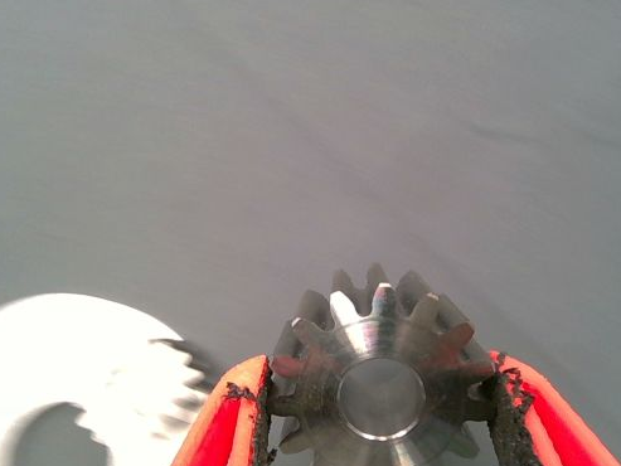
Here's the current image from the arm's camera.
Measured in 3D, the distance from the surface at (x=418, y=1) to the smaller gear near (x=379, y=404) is 0.220 m.
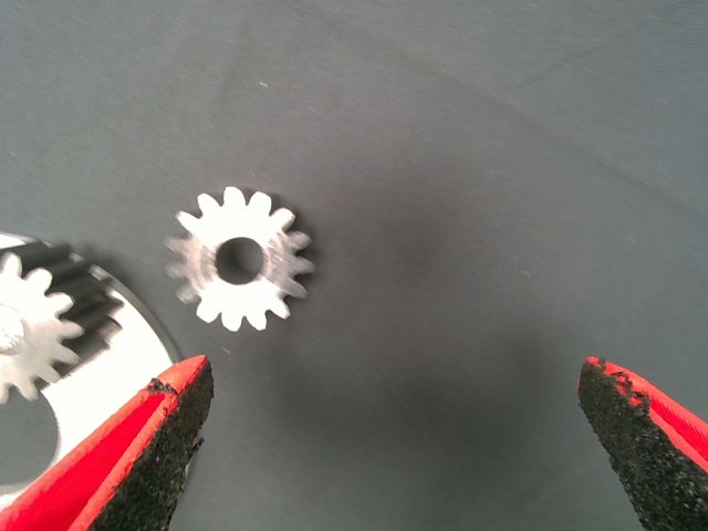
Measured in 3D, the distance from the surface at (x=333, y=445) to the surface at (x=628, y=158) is 0.159 m.
